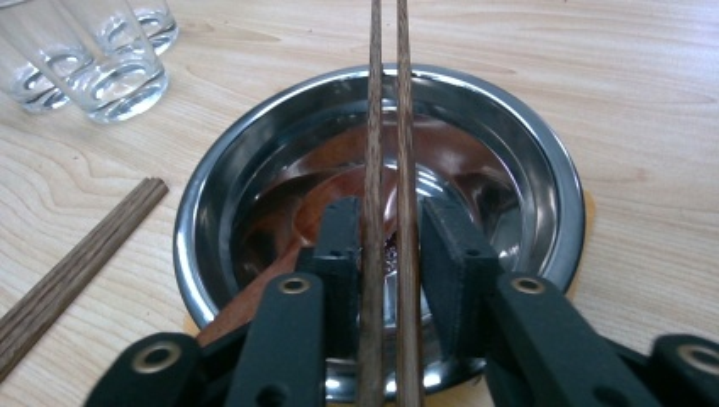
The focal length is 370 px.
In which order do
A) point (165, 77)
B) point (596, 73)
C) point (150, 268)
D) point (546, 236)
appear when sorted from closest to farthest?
1. point (546, 236)
2. point (150, 268)
3. point (596, 73)
4. point (165, 77)

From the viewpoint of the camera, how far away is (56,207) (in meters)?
0.22

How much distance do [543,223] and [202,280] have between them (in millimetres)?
108

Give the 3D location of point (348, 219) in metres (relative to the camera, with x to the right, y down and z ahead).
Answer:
(-0.002, 0.004, 0.089)

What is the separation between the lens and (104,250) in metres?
0.19

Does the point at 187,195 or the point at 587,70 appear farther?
the point at 587,70

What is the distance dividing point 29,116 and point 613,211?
390mm

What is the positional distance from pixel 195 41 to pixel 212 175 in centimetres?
22.3

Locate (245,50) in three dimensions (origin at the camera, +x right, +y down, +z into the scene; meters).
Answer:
(-0.089, -0.120, 0.287)

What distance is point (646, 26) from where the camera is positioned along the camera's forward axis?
0.23 metres

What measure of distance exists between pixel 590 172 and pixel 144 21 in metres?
0.35

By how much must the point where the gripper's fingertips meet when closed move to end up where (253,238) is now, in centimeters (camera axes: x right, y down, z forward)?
(-5.1, 0.8, 3.7)

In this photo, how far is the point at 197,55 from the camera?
0.965 feet

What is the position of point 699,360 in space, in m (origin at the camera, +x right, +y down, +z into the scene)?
(0.049, 0.023, 0.053)

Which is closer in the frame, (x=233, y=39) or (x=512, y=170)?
(x=512, y=170)

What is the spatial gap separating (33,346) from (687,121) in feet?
1.08

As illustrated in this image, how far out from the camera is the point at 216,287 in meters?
0.12

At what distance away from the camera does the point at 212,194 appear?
0.14m

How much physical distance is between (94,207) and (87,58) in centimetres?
9.4

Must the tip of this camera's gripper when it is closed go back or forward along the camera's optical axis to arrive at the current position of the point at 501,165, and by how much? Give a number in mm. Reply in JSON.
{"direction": "forward", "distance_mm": 31}

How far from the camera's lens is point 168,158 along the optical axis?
0.23m

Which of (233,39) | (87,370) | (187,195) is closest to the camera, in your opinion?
(187,195)

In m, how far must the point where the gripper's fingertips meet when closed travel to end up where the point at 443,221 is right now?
0.03

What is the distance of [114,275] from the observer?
18.2cm

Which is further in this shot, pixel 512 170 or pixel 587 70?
pixel 587 70

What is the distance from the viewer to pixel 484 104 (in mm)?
145

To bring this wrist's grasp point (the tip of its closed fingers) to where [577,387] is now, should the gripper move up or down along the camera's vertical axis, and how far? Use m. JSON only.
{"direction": "down", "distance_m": 0.017}
